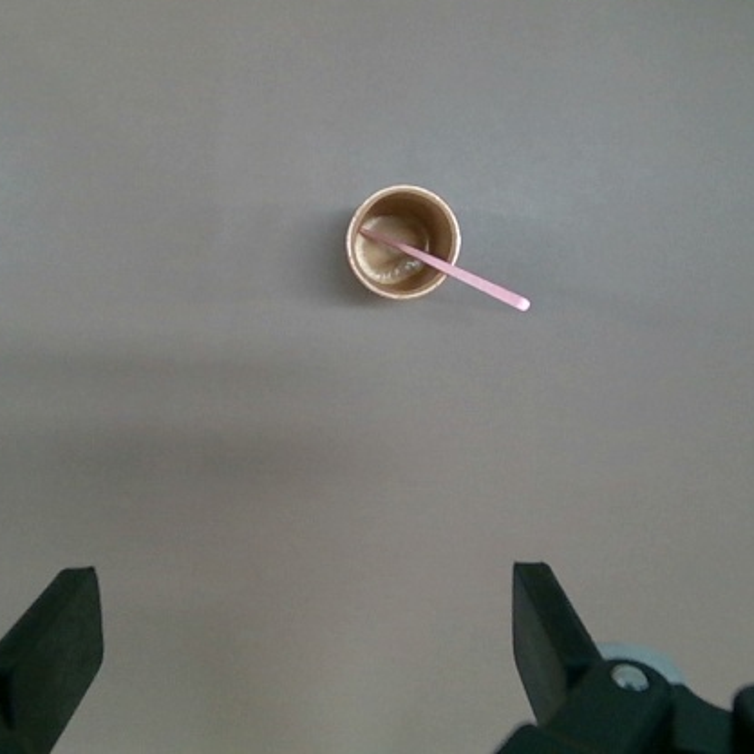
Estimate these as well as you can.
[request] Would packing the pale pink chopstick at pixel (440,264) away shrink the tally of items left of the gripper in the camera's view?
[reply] no
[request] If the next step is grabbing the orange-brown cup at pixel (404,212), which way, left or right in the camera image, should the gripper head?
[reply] right
